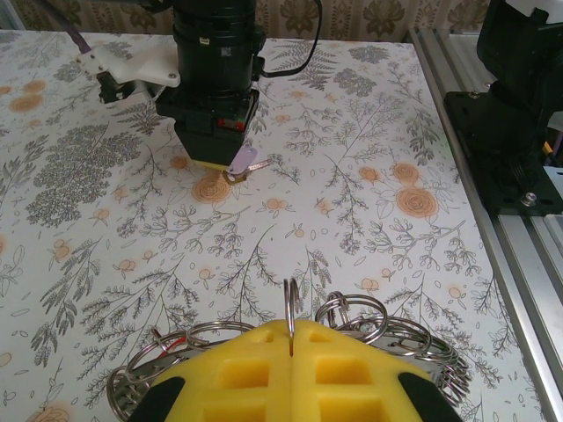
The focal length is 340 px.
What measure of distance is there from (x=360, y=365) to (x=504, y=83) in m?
0.330

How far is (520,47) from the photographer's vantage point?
275 millimetres

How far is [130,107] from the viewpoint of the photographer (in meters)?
0.436

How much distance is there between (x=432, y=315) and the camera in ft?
0.852

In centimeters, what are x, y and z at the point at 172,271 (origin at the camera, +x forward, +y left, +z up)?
(28.5, 9.3, -5.0)

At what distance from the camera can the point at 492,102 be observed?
33.7 cm

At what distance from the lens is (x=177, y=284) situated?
0.277 m

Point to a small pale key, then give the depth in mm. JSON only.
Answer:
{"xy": [247, 163], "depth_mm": 362}

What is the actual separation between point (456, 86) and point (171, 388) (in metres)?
0.522

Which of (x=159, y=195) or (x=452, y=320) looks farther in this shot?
(x=159, y=195)

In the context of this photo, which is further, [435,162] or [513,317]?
[435,162]

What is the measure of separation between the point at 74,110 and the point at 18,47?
236 millimetres

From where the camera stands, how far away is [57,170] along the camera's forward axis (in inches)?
14.29

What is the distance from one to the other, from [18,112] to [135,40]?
223 mm

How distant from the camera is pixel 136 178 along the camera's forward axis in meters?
0.354

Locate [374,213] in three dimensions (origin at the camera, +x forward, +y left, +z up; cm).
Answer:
(32.4, -8.5, -0.2)

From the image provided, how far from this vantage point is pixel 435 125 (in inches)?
16.22

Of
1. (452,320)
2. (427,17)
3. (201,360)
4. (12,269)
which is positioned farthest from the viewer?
(427,17)

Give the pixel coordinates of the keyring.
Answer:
(289, 299)
